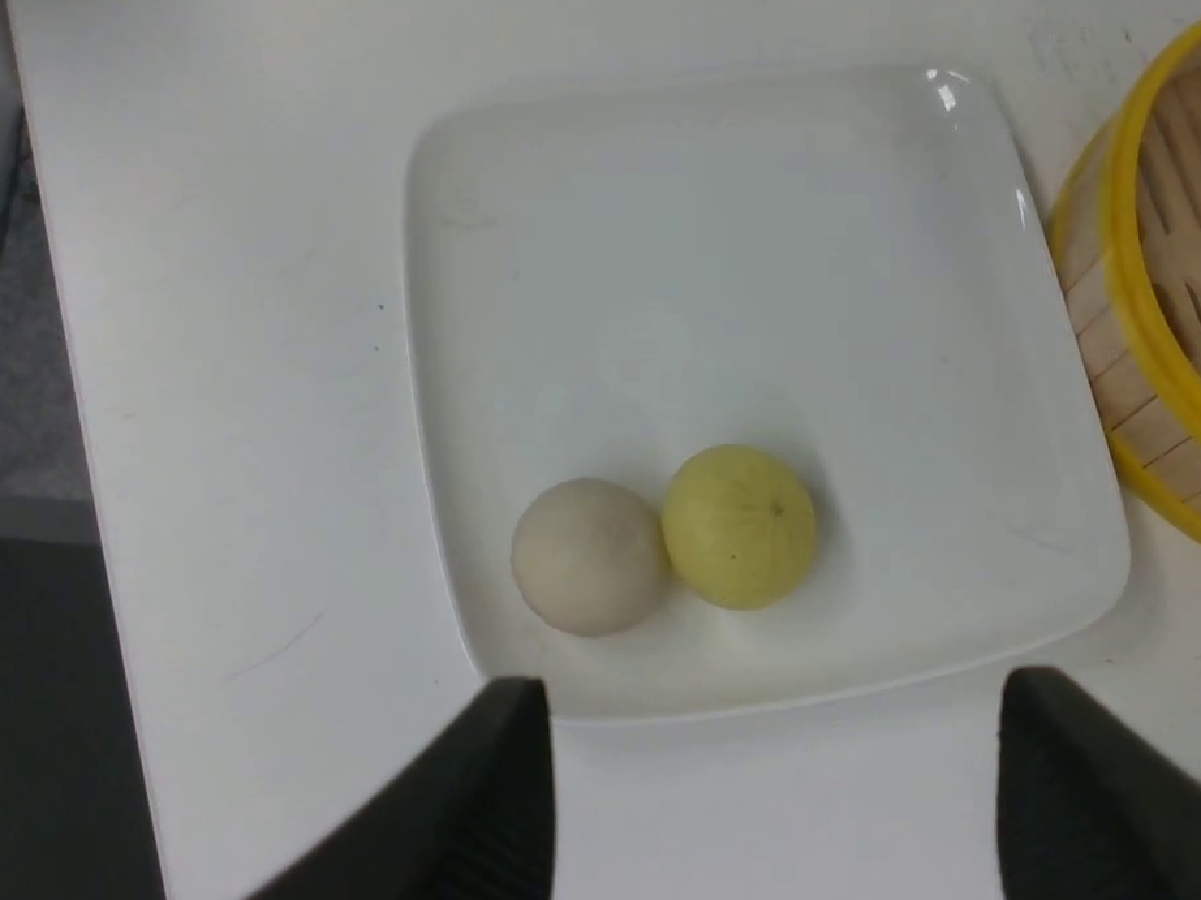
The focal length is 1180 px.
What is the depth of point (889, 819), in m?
0.396
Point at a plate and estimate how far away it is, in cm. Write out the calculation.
Pixel: (728, 259)
Edges: (424, 434), (1073, 345)
Apparent size = √((1073 − 424)² + (434 − 345)²) = 655 px
Real size ≈ 24.0 cm
Depth = focal length × real size ÷ apparent size = 1180 × 24.0 ÷ 655 = 43.2 cm
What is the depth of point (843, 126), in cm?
47.8
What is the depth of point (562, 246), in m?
0.448
